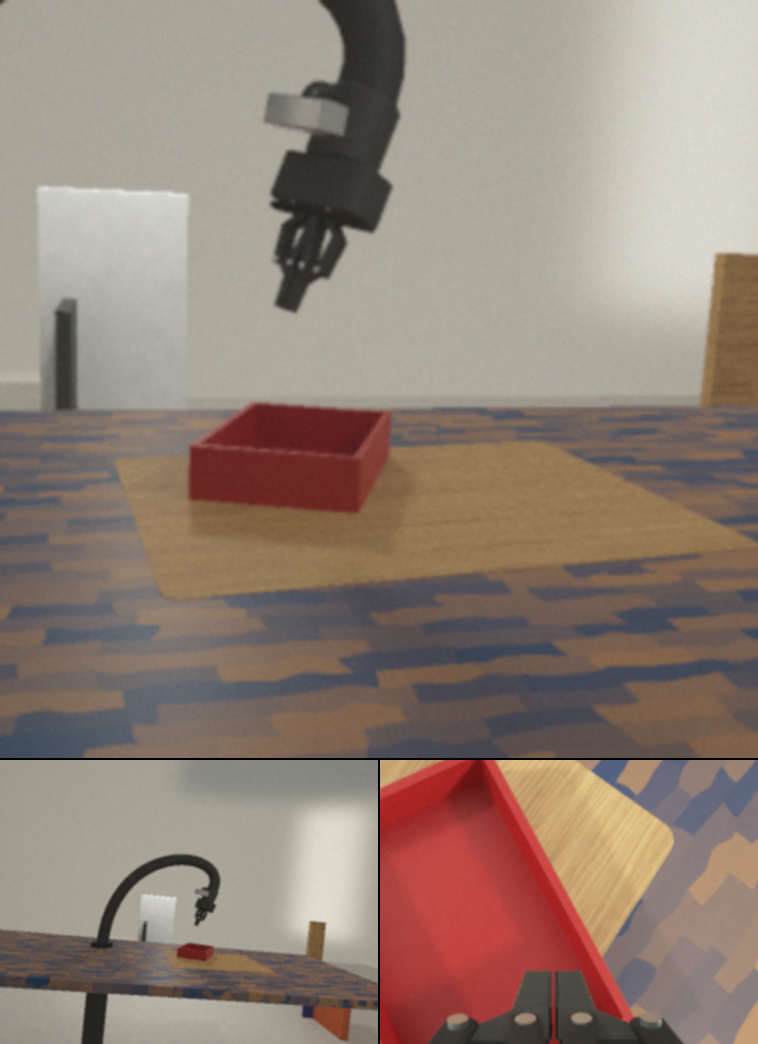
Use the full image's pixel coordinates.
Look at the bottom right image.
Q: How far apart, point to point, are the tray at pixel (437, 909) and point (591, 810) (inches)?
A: Just about 4.4 inches.
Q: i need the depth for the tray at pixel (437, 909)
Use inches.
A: About 9.5 inches from the camera.
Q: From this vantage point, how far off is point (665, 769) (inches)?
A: The depth is 11.1 inches.
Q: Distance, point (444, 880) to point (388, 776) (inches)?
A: About 2.8 inches.
